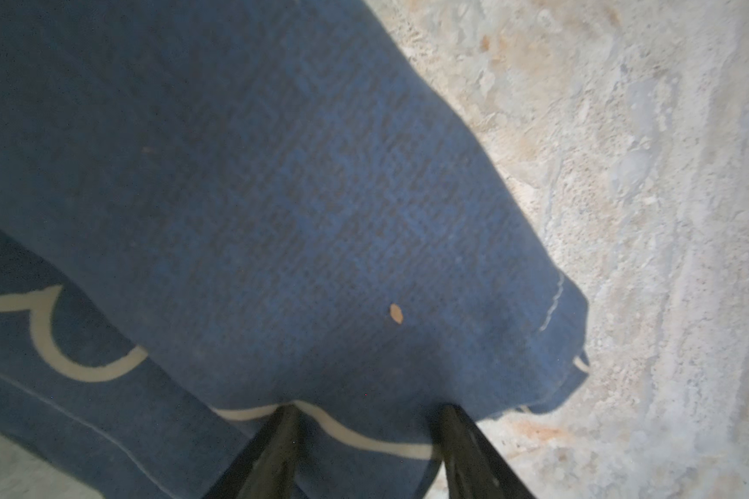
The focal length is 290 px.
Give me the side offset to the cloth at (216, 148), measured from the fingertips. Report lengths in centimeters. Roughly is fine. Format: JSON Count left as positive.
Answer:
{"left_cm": 4}
